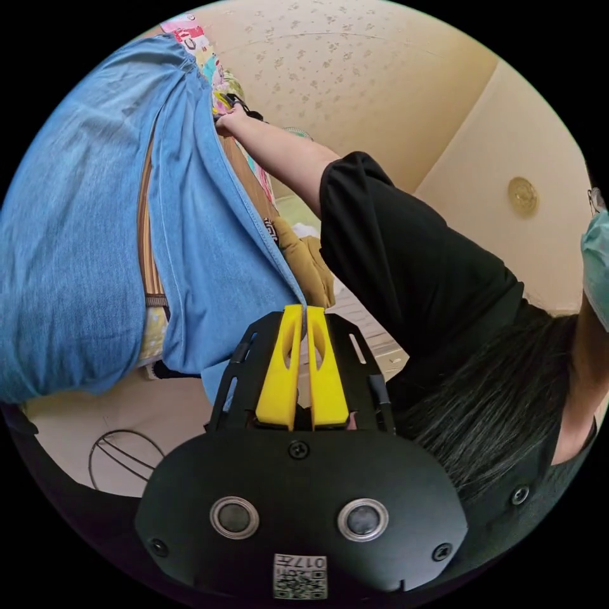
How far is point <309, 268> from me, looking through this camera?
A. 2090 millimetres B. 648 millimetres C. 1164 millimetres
B
